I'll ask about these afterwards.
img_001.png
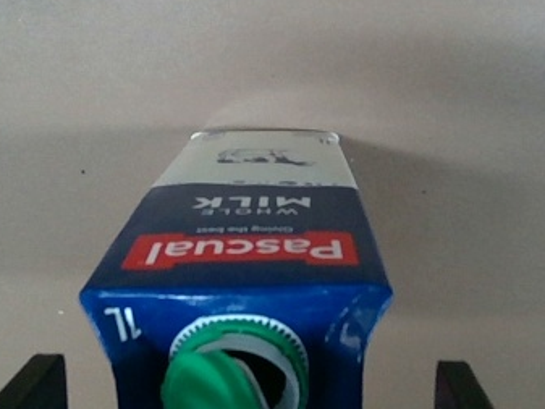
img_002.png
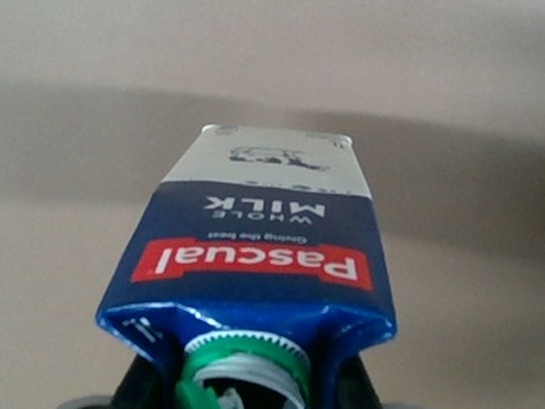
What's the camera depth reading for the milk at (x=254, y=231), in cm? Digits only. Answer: 16.0
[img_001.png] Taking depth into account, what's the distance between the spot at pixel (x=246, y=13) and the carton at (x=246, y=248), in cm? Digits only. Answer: 18.3
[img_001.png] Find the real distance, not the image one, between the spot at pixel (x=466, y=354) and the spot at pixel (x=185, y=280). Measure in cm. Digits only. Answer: 26.1
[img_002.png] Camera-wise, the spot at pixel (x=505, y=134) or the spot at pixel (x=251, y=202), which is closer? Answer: spot at pixel (x=251, y=202)
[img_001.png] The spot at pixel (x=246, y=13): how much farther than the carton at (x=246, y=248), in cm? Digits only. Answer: 15.1
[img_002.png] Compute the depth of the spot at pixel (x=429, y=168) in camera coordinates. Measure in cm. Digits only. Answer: 42.0
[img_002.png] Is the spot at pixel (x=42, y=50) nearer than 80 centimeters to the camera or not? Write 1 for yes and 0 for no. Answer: 1
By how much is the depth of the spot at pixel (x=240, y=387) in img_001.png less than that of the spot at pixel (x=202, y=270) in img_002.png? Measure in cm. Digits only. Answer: 2.2
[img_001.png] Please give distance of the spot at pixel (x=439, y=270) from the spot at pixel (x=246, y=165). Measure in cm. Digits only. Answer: 15.8
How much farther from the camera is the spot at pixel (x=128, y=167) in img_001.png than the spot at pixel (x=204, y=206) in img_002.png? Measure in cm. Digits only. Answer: 14.9
